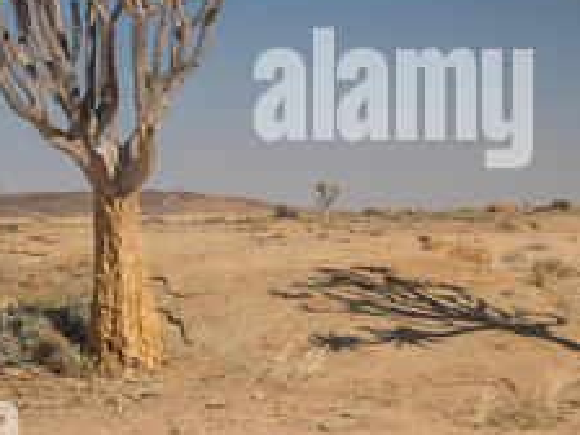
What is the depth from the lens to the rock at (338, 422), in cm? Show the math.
Edge pixels: (317, 428), (357, 419)
Actual span across the line of sight ~ 40.0 cm
Apparent span = sqrt((357 - 317)**2 + (428 - 419)**2) = 41 px
Focal length ~ 810 px
Depth = focal length * actual span / apparent span = 810 * 40.0 / 41 = 790.2 cm
